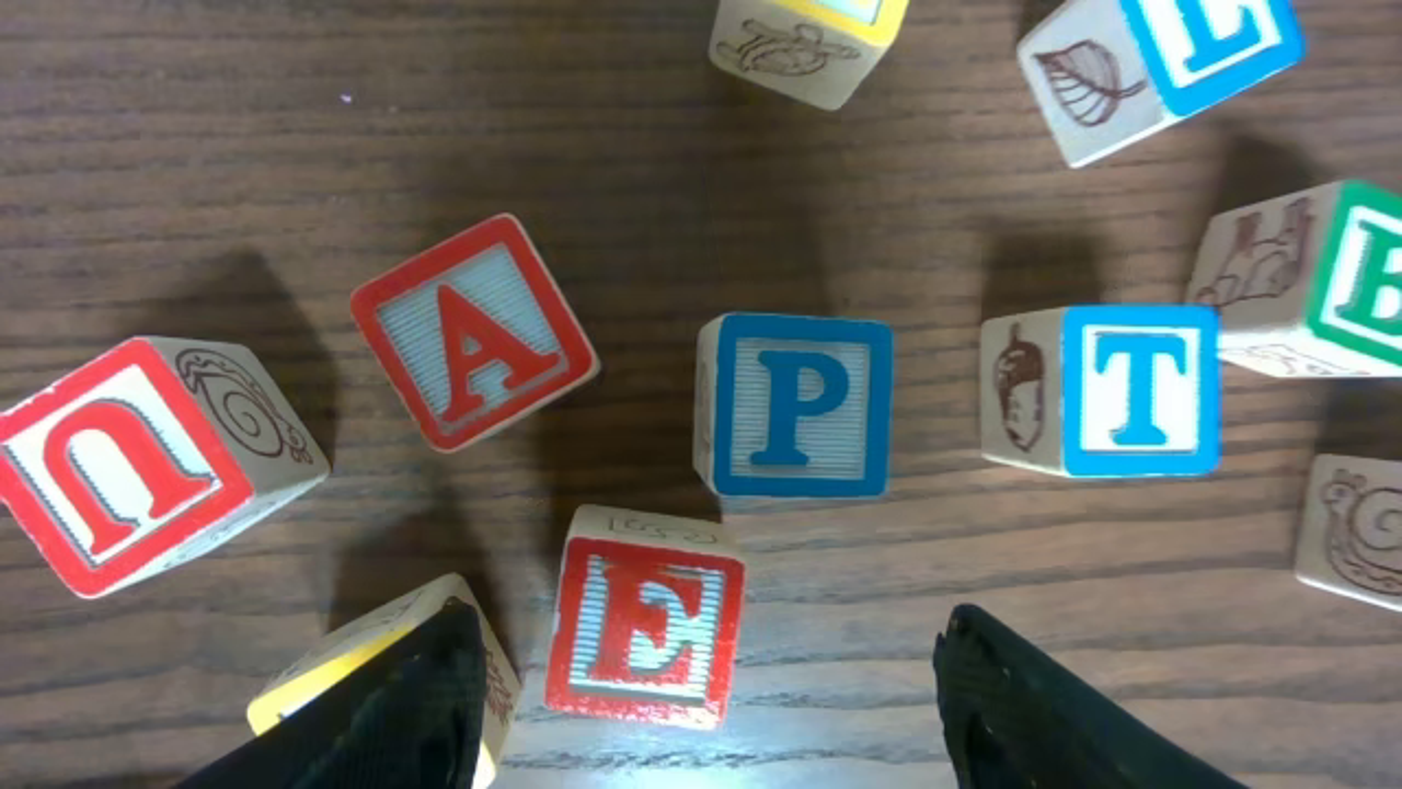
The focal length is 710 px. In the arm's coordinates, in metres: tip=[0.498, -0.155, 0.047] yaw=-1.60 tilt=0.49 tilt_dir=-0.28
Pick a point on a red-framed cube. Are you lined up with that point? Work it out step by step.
Red-framed cube: pixel (649, 603)
Where the gripper would land: (682, 604)
Gap right in the picture ≈ -0.005 m
Gap up in the picture ≈ 0.000 m
Picture right, in the arm's axes = (cos(yaw), sin(yaw)) = (cos(-1.60), sin(-1.60)) = (-0.029, -1.000)
Picture up, in the arm's axes = (-sin(yaw), cos(yaw)) = (1.000, -0.029)
Move = gap right * picture right + gap up * picture up = -0.005 * (-0.029, -1.000) + 0.000 * (1.000, -0.029) = (0.000, 0.005) m
Goal = tip + move = (0.498, -0.155) + (0.000, 0.005) = (0.498, -0.150) m
Distance to move = sqrt(0.000^2 + 0.005^2) = 0.005 m
Lined up (within 0.02 m)? 0.005 < 0.02, so yes
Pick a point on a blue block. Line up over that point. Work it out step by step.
Blue block: pixel (800, 382)
Where the gripper would land: (682, 604)
Gap right in the picture ≈ 0.019 m
Gap up in the picture ≈ 0.037 m
Picture right, in the arm's axes = (cos(yaw), sin(yaw)) = (cos(-1.60), sin(-1.60)) = (-0.029, -1.000)
Picture up, in the arm's axes = (-sin(yaw), cos(yaw)) = (1.000, -0.029)
Move = gap right * picture right + gap up * picture up = 0.019 * (-0.029, -1.000) + 0.037 * (1.000, -0.029) = (0.036, -0.020) m
Goal = tip + move = (0.498, -0.155) + (0.036, -0.020) = (0.534, -0.175) m
Distance to move = sqrt(0.036^2 + (-0.020)^2) = 0.041 m
Lined up before moving (within 0.02 m)? 0.041 >= 0.02, so no
